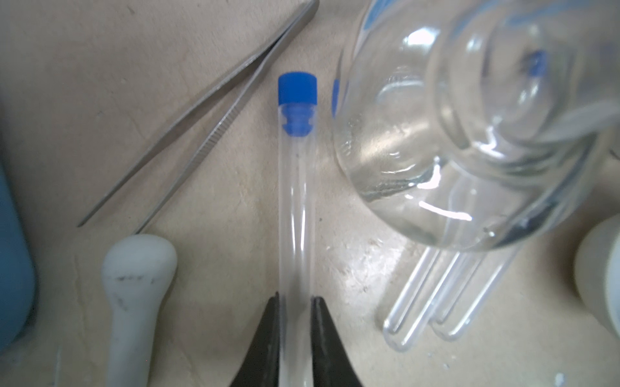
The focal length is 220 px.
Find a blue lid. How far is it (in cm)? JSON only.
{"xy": [289, 90], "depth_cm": 8.5}
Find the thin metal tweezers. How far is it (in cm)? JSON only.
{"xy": [257, 63], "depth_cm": 10.1}
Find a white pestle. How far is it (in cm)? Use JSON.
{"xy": [139, 268], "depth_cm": 8.0}
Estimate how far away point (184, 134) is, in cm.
10.0
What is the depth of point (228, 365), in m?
0.10
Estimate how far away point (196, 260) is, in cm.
10.2
